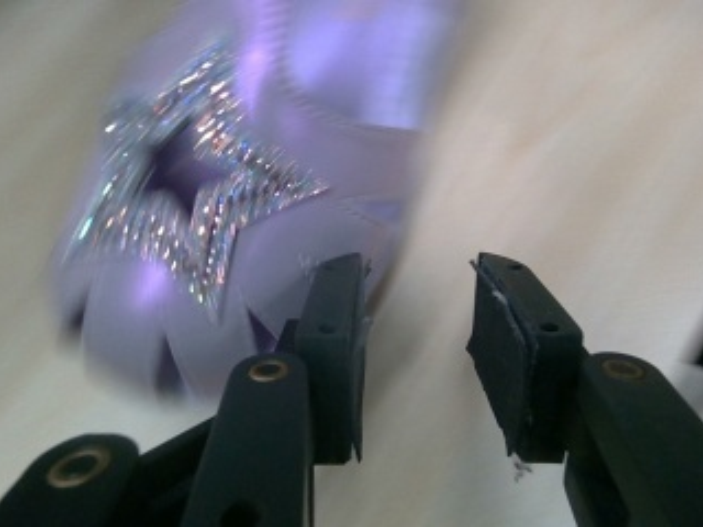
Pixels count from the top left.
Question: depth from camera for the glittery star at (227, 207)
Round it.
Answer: 10 centimeters.

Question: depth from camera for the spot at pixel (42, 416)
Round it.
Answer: 13 centimeters.

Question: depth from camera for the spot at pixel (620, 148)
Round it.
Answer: 14 centimeters.

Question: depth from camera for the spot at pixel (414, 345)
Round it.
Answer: 13 centimeters.

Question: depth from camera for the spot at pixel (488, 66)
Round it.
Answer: 15 centimeters.

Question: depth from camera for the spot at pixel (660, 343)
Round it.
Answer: 13 centimeters.

